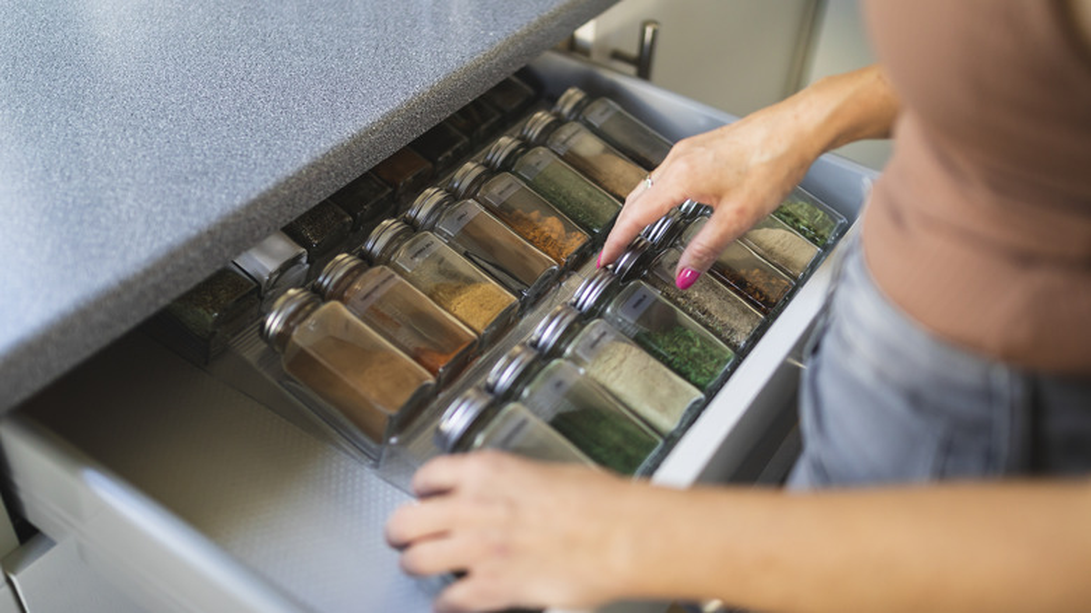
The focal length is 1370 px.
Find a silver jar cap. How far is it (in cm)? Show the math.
Pixel: (460, 417)
Opposite edges: (438, 447), (483, 389)
Apparent span = sqrt((483 - 438)^2 + (447 - 389)^2) = 73 px
Real span: about 3.8 cm
Depth = focal length * real span / apparent span = 1370 * 3.8 / 73 = 71.3 cm
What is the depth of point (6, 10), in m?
0.809
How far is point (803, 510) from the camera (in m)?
0.549
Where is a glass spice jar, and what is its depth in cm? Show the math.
Pixel: (574, 409)
Opposite edges: (500, 360), (648, 456)
Apparent span = sqrt((648 - 500)^2 + (456 - 360)^2) = 176 px
Real span: about 9.4 cm
Depth = focal length * real span / apparent span = 1370 * 9.4 / 176 = 73.2 cm
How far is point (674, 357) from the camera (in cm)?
77.3
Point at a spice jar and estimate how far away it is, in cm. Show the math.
Pixel: (347, 367)
Opposite edges: (276, 304), (407, 420)
Apparent span = sqrt((407 - 276)^2 + (420 - 304)^2) = 175 px
Real span: about 9.4 cm
Depth = focal length * real span / apparent span = 1370 * 9.4 / 175 = 73.6 cm
